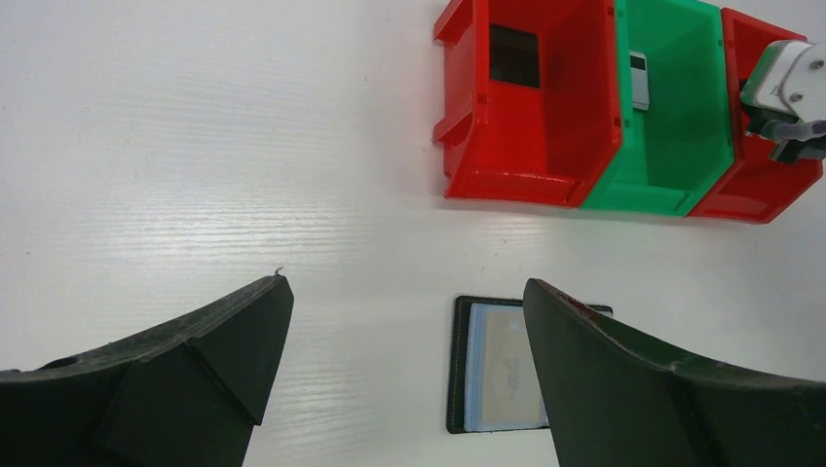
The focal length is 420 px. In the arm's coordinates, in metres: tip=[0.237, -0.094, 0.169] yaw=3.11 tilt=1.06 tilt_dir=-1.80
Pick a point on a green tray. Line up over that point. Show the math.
Green tray: pixel (672, 161)
Going straight down, the gripper lands at: (337, 290)
Gap right in the picture: about 0.304 m
Gap up in the picture: about 0.124 m
Picture right, in the arm's axes = (cos(yaw), sin(yaw)) = (cos(3.11), sin(3.11)) = (-1.000, 0.032)
Picture up, in the arm's axes = (-sin(yaw), cos(yaw)) = (-0.032, -1.000)
Move = gap right * picture right + gap up * picture up = 0.304 * (-1.000, 0.032) + 0.124 * (-0.032, -1.000) = (-0.308, -0.114) m
New position = tip + move = (0.237, -0.094) + (-0.308, -0.114) = (-0.071, -0.208) m
Distance to move = sqrt((-0.308)^2 + (-0.114)^2) = 0.328 m
Lined up before moving (within 0.02 m)? 0.328 >= 0.02, so no
